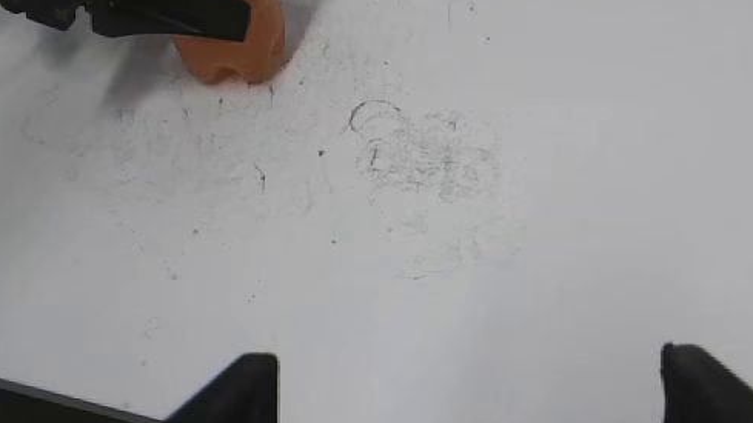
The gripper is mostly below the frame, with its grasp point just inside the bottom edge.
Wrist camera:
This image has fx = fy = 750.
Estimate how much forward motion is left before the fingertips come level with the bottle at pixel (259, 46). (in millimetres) 327
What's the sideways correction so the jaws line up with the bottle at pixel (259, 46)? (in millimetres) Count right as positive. -111
